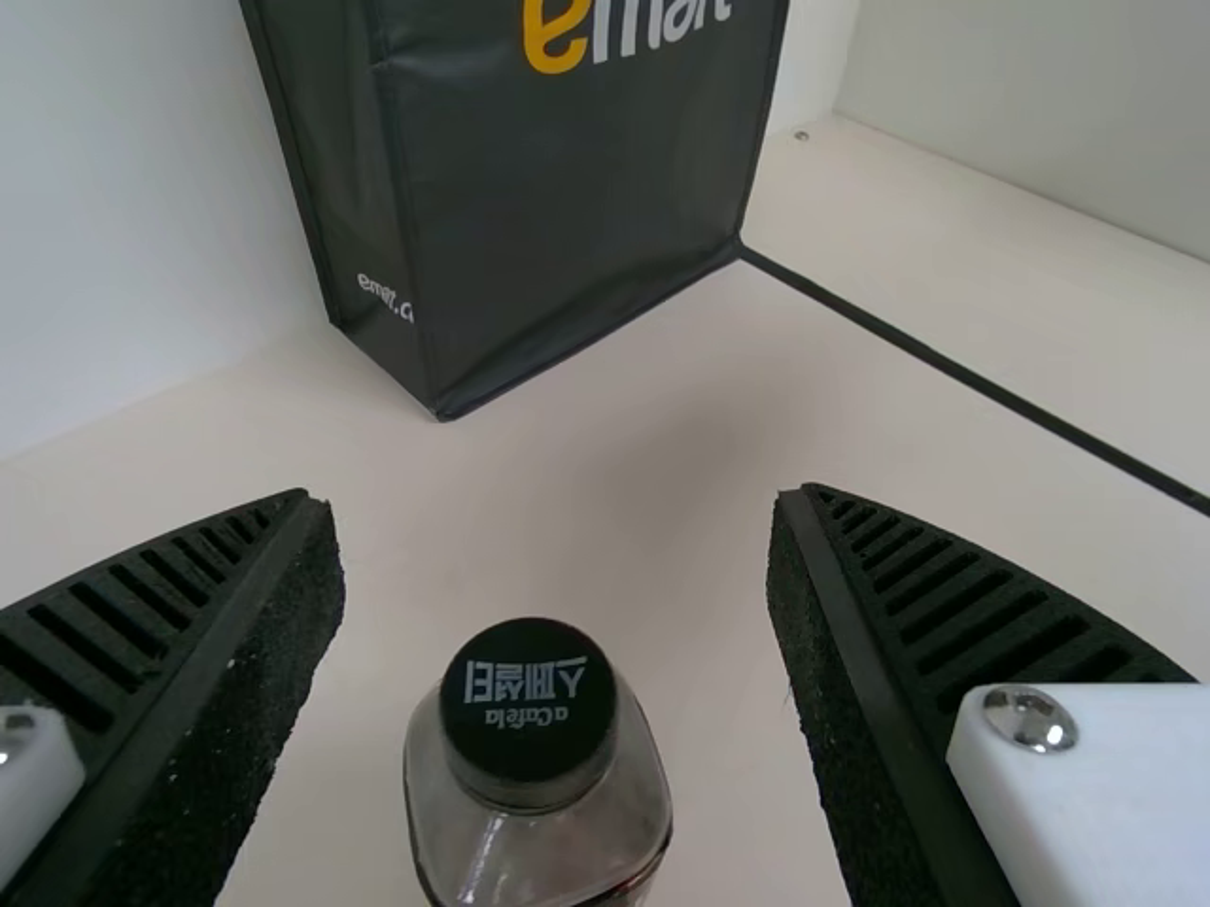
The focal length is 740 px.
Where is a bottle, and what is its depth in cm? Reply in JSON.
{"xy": [535, 785], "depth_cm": 14.7}
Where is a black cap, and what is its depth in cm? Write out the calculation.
Pixel: (526, 688)
Endpoints: (529, 618), (529, 807)
Size in pixels = 807 - 618 = 189 px
True size ~ 3.9 cm
Distance = focal length * true size / size in pixels = 740 * 3.9 / 189 = 15.3 cm
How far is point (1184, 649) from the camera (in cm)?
36.1
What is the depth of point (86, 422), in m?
0.430
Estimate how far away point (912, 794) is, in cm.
6.8
